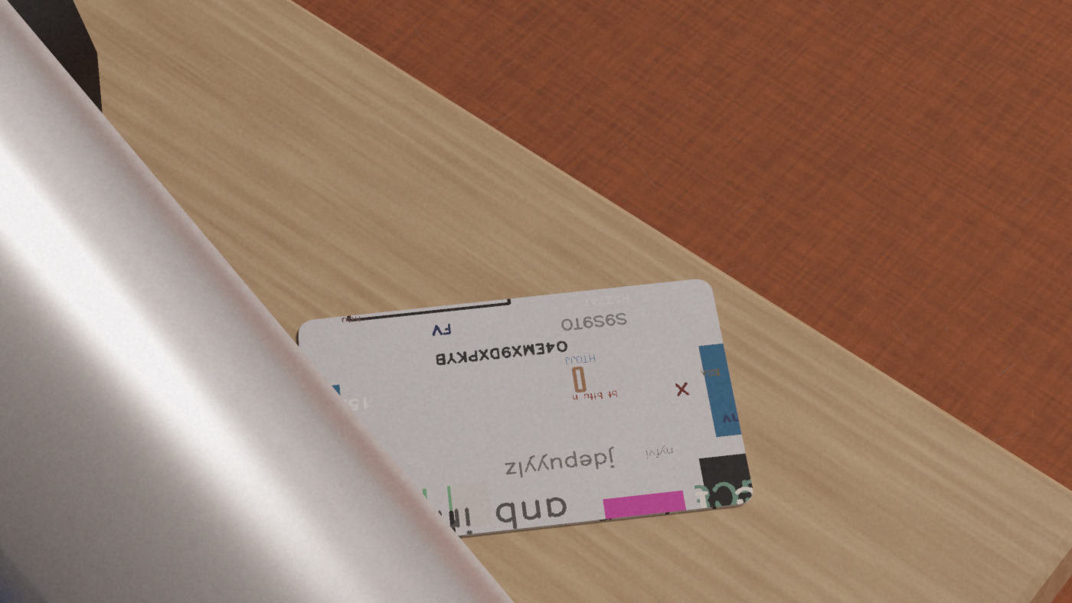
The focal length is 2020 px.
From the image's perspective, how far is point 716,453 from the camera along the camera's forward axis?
1.298 feet

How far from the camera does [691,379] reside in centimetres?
40.6

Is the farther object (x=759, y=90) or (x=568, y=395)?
(x=759, y=90)

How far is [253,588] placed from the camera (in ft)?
0.55

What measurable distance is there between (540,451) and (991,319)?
3.631 feet

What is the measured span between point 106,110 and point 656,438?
14.9 cm

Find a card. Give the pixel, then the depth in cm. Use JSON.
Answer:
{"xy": [547, 404], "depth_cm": 40.3}

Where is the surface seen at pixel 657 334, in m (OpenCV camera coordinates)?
(0.025, 0.007, 0.412)

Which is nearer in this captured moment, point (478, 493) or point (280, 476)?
point (280, 476)

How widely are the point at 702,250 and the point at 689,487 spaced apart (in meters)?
1.11

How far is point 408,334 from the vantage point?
41.3 centimetres

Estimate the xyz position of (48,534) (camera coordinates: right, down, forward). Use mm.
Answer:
(-40, 19, 165)

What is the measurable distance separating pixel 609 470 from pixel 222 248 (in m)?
0.10

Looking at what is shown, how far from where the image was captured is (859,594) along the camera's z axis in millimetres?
378

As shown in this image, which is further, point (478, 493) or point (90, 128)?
point (478, 493)

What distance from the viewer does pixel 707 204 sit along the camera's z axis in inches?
59.81

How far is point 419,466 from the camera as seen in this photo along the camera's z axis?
39.5cm

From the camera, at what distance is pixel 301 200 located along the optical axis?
1.428 feet
